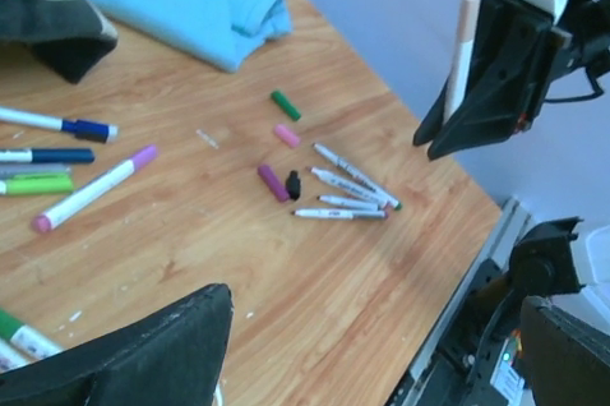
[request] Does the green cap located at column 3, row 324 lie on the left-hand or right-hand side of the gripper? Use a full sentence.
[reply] Horizontally, the green cap located at column 3, row 324 is offset from the gripper to the left.
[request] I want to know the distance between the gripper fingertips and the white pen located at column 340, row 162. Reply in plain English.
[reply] Straight-line range from the fingertips to the white pen located at column 340, row 162: 0.450 m.
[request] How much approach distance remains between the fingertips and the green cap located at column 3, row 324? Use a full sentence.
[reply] In the pointing direction, the distance still to close between the jaws and the green cap located at column 3, row 324 is 0.063 m.
